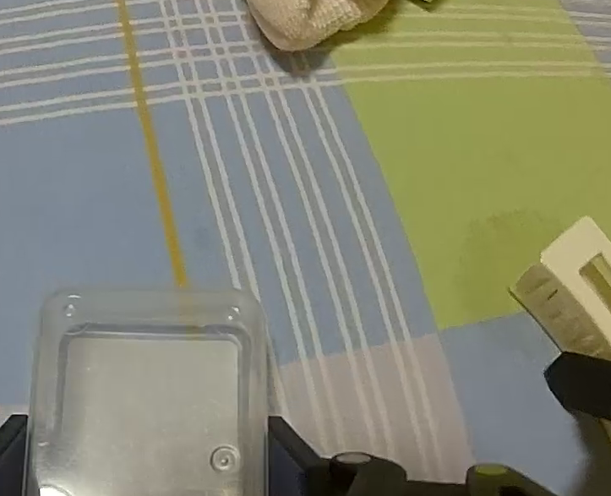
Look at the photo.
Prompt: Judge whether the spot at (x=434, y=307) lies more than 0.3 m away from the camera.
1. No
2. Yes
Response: 1.

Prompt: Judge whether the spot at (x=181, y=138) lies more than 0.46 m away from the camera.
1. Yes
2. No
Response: 2.

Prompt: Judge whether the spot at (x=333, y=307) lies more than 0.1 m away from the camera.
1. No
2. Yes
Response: 2.

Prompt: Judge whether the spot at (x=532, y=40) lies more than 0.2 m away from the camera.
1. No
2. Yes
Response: 2.

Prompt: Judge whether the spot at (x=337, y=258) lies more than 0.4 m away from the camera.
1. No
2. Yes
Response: 1.

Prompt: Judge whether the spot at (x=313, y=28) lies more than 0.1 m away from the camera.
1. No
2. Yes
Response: 2.

